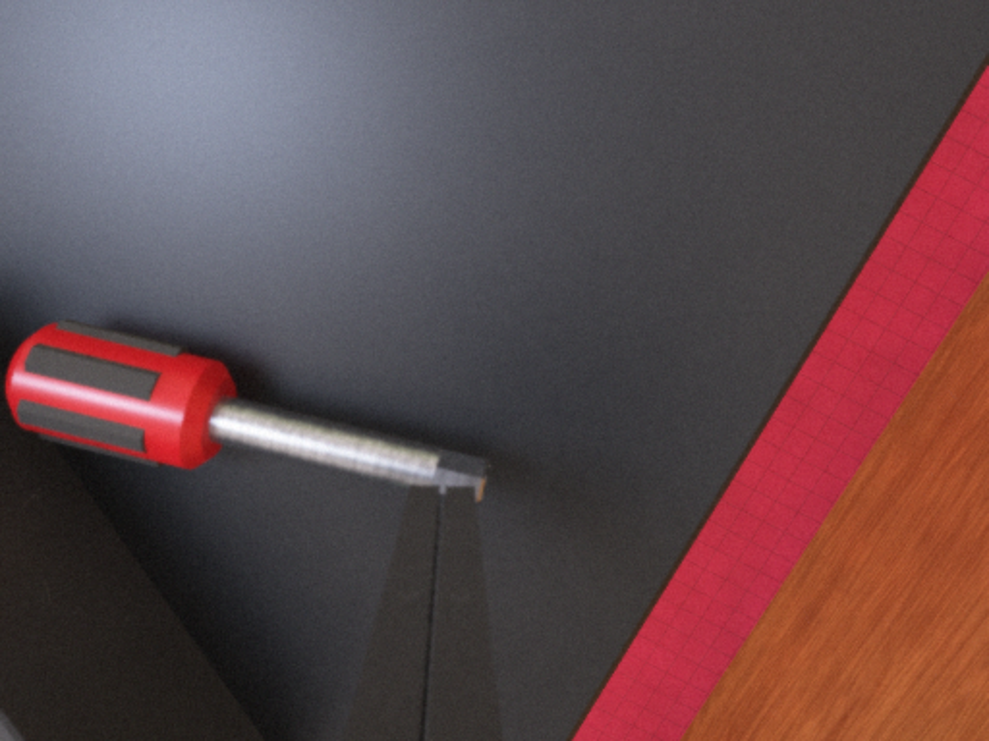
What is the depth value of the screwdriver at (196, 411)?
[A] 0.271 m [B] 0.166 m
=> [B] 0.166 m
What is the depth value of the surface at (719, 371)?
[A] 0.175 m [B] 0.819 m [C] 0.081 m [D] 0.379 m
=> [A] 0.175 m
What is the depth value of the surface at (530, 462)?
[A] 0.084 m [B] 0.183 m
=> [B] 0.183 m
What is the depth value of the surface at (648, 143)?
[A] 0.166 m [B] 0.111 m [C] 0.248 m
=> [A] 0.166 m
